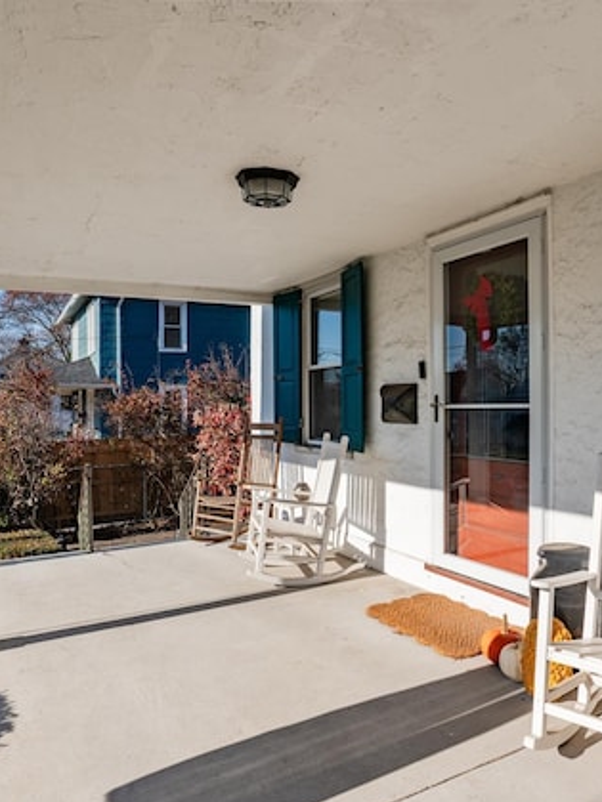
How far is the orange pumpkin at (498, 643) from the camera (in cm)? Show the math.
Opposite edges: (515, 626), (484, 659)
Actual size ~ 22.2 cm
Size in the image = sqrt((515 - 484)**2 + (659 - 626)**2) = 45 px
Focal length ~ 610 px
Depth = focal length * actual size / size in the image = 610 * 22.2 / 45 = 300.9 cm
